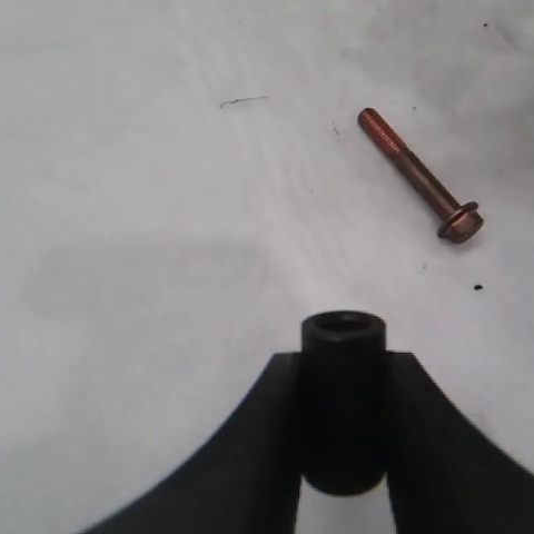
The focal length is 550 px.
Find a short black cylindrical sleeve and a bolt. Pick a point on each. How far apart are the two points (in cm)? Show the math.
Short black cylindrical sleeve: pixel (344, 412), depth ≈ 10.4 cm
Bolt: pixel (418, 175), depth ≈ 22.7 cm
Difference across the image ≈ 6.8 cm
Depth difference = 22.7 − 10.4 = 12.3 cm
Distance = √(difference across the image² + depth difference²) = √(6.8² + 12.3²) = 14.1 cm
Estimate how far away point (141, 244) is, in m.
0.194
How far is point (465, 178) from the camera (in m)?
0.242
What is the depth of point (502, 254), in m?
0.228
